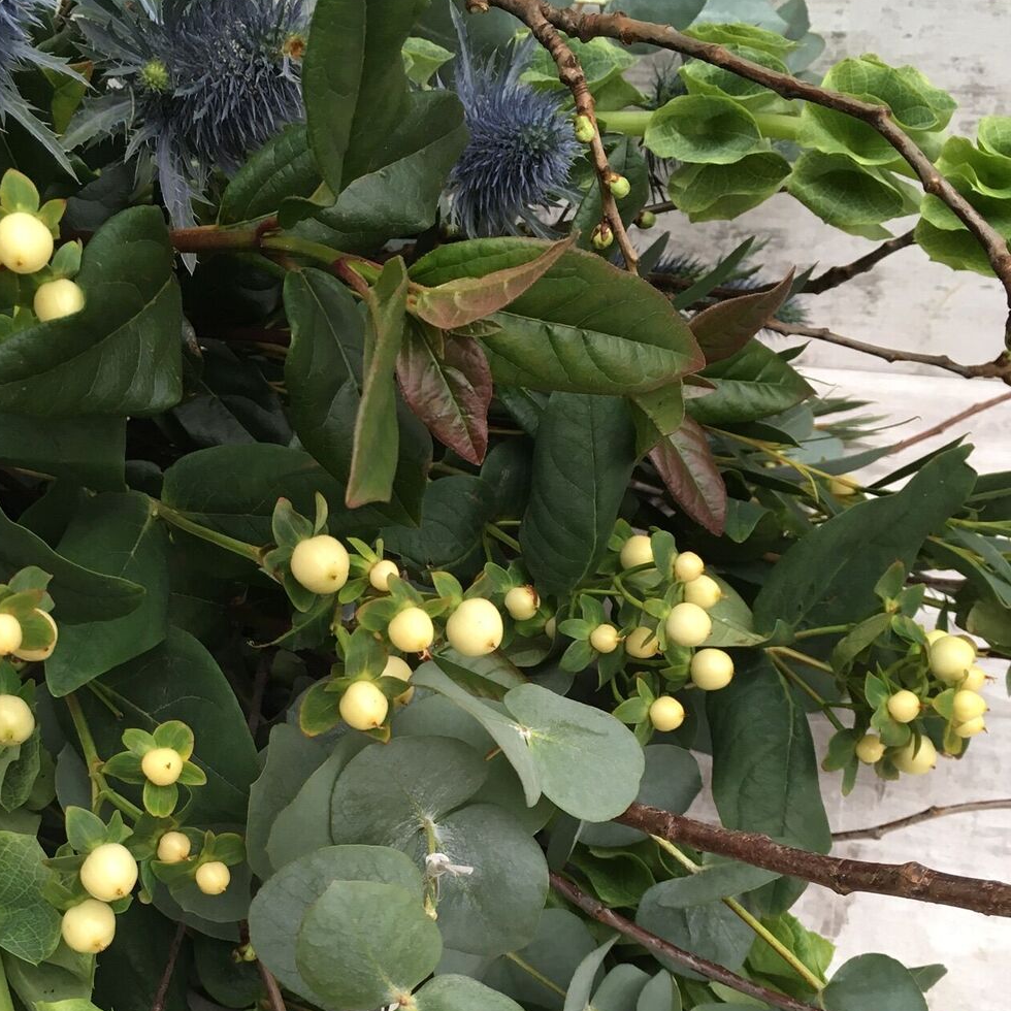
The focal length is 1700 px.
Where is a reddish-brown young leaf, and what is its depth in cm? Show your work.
Position in the image: (447, 387)
Edges: (413, 318), (480, 463)
Size in the image = sqrt((480 - 413)^2 + (463 - 318)^2) = 160 px
Physical size: about 2.8 cm
Distance = focal length * physical size / size in the image = 1700 * 2.8 / 160 = 29.8 cm
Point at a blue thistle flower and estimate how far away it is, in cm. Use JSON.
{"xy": [202, 70], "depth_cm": 33.3}
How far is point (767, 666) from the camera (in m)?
0.407
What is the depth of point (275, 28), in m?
0.332
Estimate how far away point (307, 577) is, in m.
0.304
